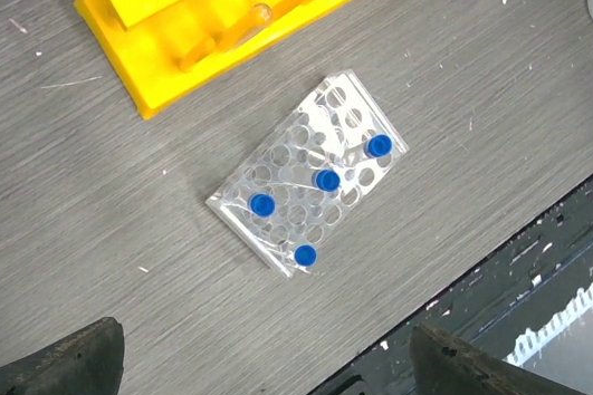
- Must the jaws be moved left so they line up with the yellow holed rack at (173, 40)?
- Yes
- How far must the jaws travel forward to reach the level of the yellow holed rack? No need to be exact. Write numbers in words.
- Nine inches
